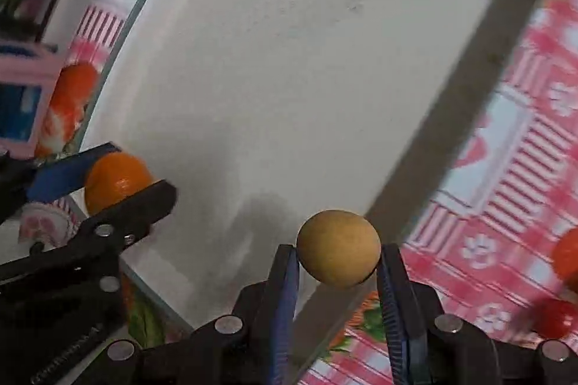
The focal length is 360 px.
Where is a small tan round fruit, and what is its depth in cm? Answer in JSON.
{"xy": [336, 245], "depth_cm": 10.8}
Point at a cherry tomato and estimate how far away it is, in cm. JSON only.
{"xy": [558, 317], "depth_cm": 15.2}
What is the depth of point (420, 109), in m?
0.18
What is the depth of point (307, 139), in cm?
20.1
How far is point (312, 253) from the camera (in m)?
0.11
